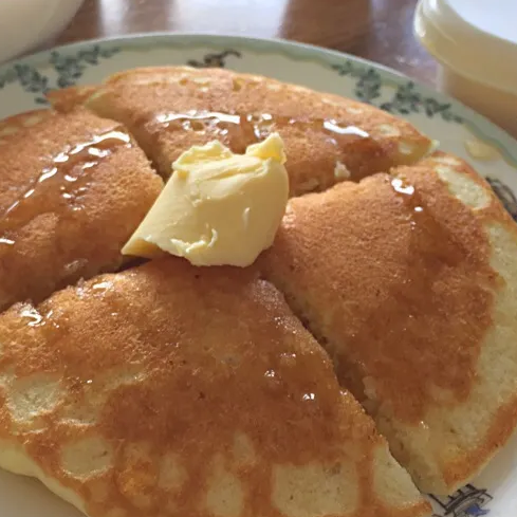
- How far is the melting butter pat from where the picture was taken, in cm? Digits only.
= 32.0
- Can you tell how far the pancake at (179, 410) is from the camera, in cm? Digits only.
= 30.4
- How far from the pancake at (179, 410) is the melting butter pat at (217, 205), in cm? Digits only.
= 5.3
